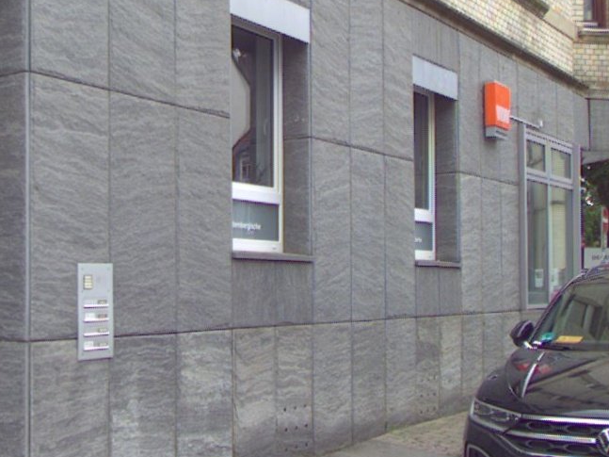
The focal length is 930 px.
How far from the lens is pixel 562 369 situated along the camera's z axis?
214 inches

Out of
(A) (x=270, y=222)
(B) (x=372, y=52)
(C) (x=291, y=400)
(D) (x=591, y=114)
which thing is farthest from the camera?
(D) (x=591, y=114)

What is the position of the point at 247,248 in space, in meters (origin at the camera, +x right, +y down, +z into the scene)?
(-0.42, 0.13, 6.71)

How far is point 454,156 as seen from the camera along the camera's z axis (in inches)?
401

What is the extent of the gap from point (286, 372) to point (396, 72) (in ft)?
10.3

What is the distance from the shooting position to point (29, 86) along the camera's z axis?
502 centimetres

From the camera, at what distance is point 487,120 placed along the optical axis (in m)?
10.7

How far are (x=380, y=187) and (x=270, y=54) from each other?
5.19 feet

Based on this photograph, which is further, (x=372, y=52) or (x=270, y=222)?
(x=372, y=52)

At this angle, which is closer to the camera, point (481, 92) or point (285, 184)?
point (285, 184)

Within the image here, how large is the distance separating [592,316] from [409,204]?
2239 millimetres

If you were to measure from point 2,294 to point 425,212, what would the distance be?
574cm

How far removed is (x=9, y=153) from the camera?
5.07 m

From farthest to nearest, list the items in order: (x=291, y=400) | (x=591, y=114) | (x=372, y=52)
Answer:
(x=591, y=114), (x=372, y=52), (x=291, y=400)

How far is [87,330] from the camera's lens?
17.2 ft

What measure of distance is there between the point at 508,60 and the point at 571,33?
9.59 ft

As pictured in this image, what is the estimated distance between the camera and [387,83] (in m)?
8.70

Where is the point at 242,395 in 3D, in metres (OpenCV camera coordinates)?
(-0.44, 1.13, 6.57)

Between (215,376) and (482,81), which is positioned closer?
(215,376)

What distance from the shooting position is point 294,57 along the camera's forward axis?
7686 mm

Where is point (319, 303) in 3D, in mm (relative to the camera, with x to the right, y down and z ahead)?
(104, 573, 7530)

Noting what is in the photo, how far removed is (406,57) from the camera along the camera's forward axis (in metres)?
9.07

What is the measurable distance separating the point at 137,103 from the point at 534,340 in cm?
290
